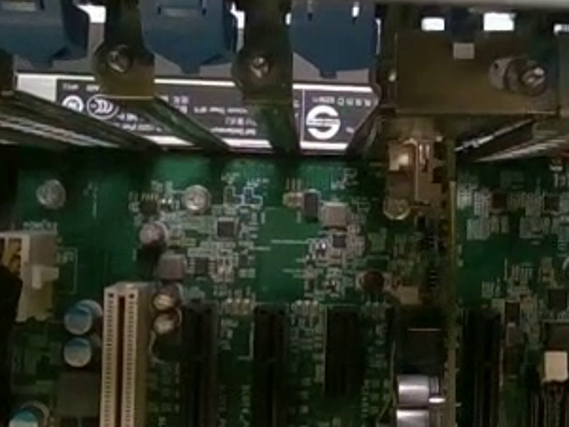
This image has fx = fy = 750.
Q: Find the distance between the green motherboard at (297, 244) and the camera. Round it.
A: 22 centimeters.
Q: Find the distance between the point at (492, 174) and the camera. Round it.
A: 22 centimeters.
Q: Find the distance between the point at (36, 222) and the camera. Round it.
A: 22 centimeters.
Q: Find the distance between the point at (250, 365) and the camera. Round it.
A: 22 centimeters.
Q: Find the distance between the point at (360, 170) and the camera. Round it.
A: 22 centimeters.
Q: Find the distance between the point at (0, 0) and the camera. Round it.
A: 10 centimeters.
